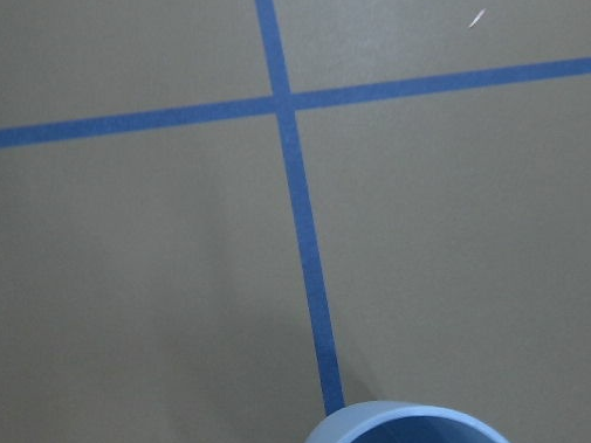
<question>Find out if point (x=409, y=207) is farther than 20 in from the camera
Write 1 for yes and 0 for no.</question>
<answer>0</answer>
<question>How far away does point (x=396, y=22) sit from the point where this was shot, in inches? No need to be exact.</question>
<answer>12 in</answer>
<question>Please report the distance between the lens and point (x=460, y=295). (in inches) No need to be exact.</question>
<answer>11 in</answer>
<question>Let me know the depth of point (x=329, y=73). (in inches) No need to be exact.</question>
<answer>12 in</answer>
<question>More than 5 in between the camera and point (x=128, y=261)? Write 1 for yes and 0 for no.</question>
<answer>1</answer>
